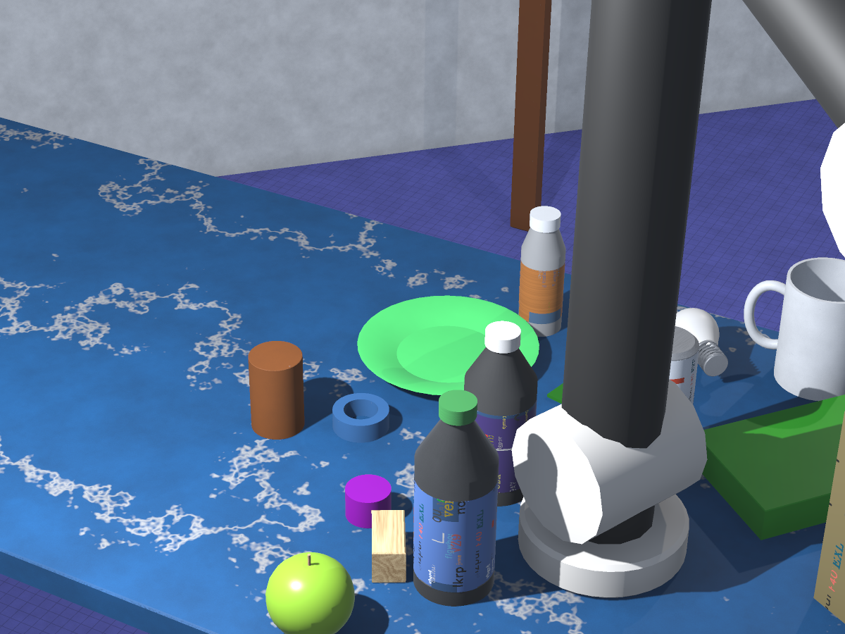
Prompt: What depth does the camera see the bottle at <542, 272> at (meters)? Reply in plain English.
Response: As far as I can tell, the bottle at <542, 272> is 1.77 m from the camera.

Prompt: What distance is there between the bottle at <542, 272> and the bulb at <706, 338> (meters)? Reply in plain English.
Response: The distance from the bottle at <542, 272> to the bulb at <706, 338> is 0.17 m.

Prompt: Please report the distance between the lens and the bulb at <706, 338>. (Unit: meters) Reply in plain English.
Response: The depth of the bulb at <706, 338> is 1.74 m.

